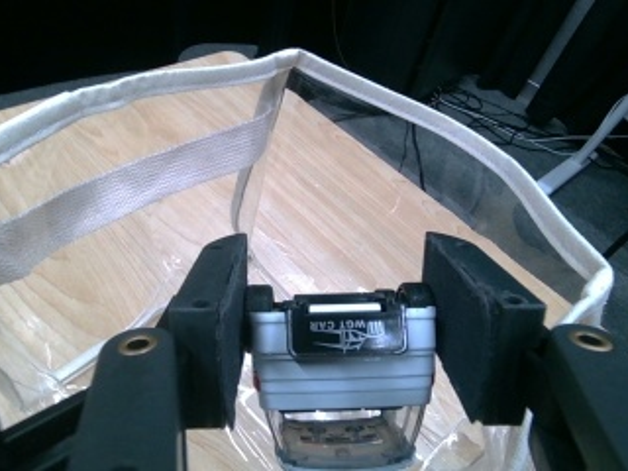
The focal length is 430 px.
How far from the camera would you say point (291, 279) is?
1.220 feet

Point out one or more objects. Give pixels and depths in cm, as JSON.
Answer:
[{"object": "small grey car", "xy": [342, 362], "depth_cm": 8.9}]

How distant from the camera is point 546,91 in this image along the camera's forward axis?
1.787m

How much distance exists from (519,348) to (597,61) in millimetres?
2004

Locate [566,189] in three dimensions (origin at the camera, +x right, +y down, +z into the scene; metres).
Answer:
(0.943, -0.173, 1.620)

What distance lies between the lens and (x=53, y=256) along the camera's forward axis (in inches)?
13.45

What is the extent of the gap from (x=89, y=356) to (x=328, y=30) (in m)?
1.383

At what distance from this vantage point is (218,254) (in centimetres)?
9.4

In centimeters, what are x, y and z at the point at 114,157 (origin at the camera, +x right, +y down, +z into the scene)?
(-20.0, -7.8, 42.2)

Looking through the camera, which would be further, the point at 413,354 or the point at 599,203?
the point at 599,203

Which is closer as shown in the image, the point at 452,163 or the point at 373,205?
the point at 373,205

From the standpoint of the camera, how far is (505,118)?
1838 mm

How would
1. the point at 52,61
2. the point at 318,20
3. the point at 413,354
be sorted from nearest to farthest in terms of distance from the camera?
the point at 413,354 < the point at 52,61 < the point at 318,20

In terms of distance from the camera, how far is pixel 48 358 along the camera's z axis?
0.956ft

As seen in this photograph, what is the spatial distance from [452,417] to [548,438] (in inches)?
11.24

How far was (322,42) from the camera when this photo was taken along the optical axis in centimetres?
145.4

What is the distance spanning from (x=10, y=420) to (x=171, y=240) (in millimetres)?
172

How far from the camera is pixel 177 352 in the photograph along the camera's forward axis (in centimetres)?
7.1
